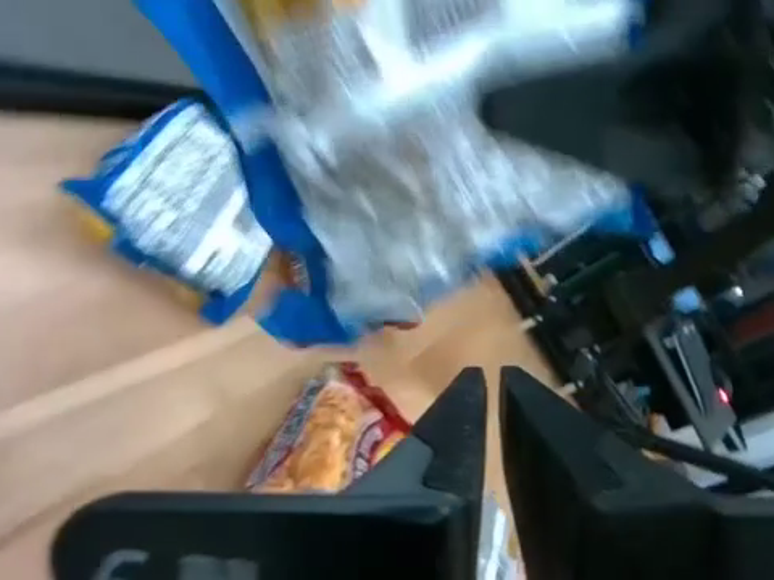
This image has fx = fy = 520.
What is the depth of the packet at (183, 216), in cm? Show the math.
Physical size ≈ 11.1 cm
Endpoints: (127, 140), (245, 300)
Apparent size = sqrt((245 - 127)^2 + (300 - 140)^2) = 199 px
Distance = focal length * physical size / apparent size = 520 * 11.1 / 199 = 29.0 cm
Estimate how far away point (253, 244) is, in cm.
33.1
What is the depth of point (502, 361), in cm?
61.1
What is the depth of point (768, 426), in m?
3.067
